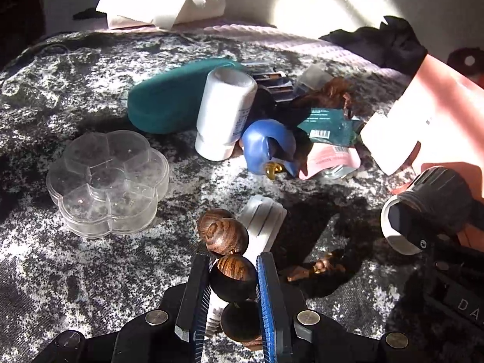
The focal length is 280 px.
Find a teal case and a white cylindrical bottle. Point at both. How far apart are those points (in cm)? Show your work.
Teal case: pixel (164, 104), depth ≈ 25.0 cm
White cylindrical bottle: pixel (229, 94), depth ≈ 21.1 cm
Offset across the image ≈ 6.3 cm
Depth offset = 25.0 - 21.1 = 3.9 cm
Straight-line distance = √(offset across the image² + depth offset²) = √(6.3² + 3.9²) = 7.4 cm
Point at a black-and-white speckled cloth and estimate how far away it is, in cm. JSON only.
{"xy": [32, 281], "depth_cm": 14.9}
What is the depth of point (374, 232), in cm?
23.9
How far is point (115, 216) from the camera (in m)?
0.190
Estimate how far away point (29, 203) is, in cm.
18.4
